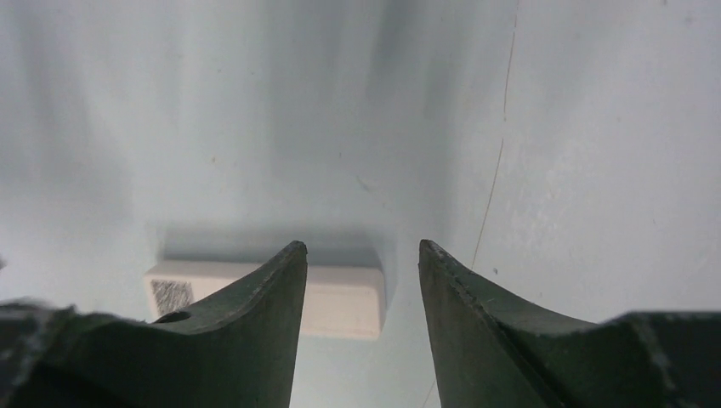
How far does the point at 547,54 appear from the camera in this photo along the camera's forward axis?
16.1 centimetres

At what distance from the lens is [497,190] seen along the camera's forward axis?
183 millimetres

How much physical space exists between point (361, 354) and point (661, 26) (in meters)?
0.224

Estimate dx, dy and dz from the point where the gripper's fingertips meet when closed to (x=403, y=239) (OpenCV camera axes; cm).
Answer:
(2.2, 0.1, 5.2)

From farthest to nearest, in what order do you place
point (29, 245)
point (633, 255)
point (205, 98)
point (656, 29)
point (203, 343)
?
point (29, 245) → point (205, 98) → point (633, 255) → point (656, 29) → point (203, 343)

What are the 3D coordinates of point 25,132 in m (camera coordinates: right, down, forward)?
(-0.216, -0.047, 0.232)

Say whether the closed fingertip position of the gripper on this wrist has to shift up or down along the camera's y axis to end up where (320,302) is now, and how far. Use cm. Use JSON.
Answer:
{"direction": "down", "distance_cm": 3.7}

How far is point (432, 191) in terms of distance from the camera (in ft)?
0.623

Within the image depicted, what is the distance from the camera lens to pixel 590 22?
154 mm

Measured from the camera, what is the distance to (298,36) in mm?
180

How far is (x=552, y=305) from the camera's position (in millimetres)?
195

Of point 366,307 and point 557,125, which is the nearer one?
point 557,125

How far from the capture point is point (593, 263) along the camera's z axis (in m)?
0.184

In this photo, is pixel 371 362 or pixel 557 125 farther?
pixel 371 362

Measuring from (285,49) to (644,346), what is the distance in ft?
0.615

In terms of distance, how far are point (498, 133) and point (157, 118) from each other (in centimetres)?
18.7

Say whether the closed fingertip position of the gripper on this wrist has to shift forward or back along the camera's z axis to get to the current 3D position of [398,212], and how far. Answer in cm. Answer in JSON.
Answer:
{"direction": "forward", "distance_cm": 4.7}

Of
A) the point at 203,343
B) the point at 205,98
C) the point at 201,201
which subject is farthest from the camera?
the point at 201,201

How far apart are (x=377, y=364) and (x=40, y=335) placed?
8.63 inches

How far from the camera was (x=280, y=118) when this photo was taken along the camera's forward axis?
0.638ft

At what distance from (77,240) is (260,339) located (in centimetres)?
24.5

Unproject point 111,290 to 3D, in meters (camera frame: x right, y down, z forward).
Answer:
(-0.179, 0.060, 0.258)

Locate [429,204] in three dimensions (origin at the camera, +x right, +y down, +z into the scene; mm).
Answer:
(35, -1, 192)

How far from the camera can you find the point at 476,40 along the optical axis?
0.165m

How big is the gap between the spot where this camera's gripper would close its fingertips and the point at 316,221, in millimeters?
65

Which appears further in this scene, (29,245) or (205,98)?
(29,245)

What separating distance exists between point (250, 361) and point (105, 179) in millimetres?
216
